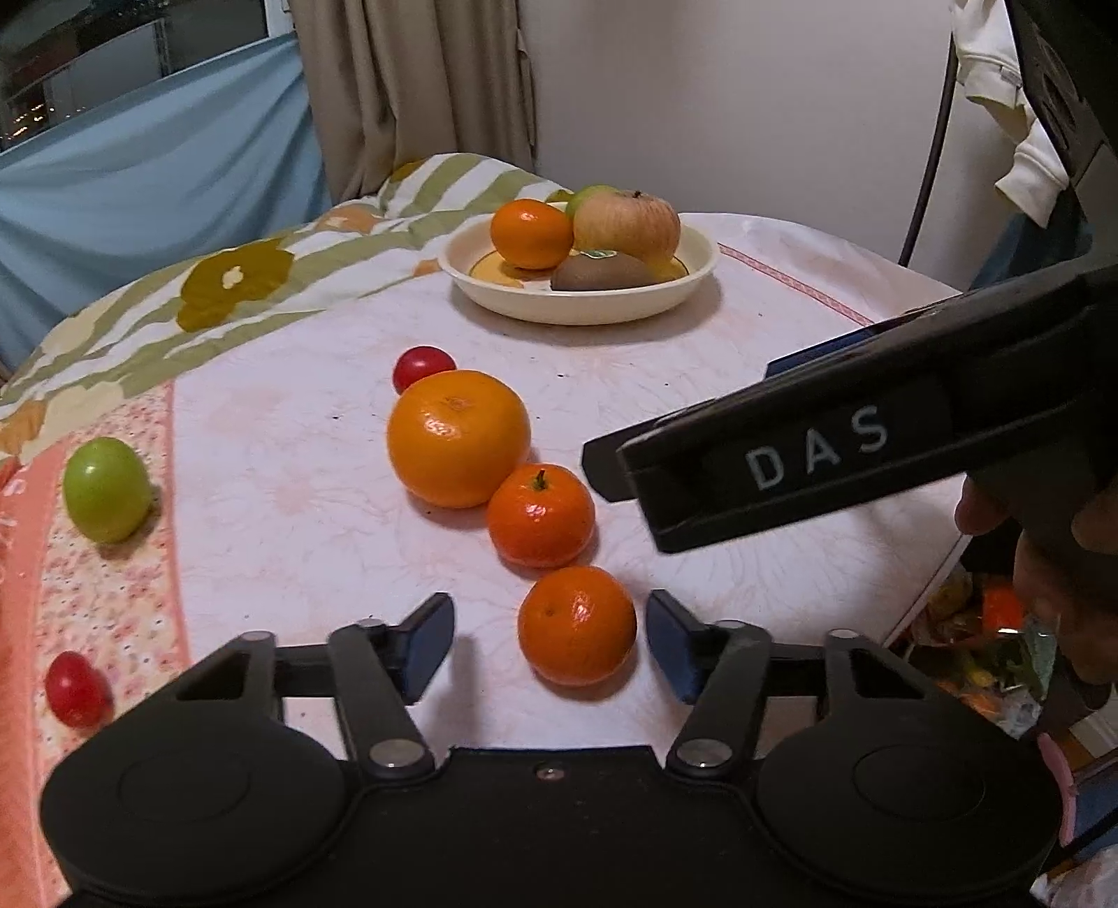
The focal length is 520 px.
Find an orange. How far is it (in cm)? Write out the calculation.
Location: (460, 430)
Endpoints: (408, 488), (502, 383)
Apparent size = sqrt((502 - 408)^2 + (488 - 383)^2) = 141 px
True size: about 5.6 cm
Distance = focal length * true size / apparent size = 520 * 5.6 / 141 = 20.7 cm
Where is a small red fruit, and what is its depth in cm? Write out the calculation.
Location: (417, 364)
Endpoints: (392, 376), (446, 353)
Apparent size = sqrt((446 - 392)^2 + (376 - 353)^2) = 59 px
True size: about 3.0 cm
Distance = focal length * true size / apparent size = 520 * 3.0 / 59 = 26.4 cm
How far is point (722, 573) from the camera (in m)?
0.189
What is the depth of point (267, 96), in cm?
97.6
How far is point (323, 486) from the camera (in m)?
0.229
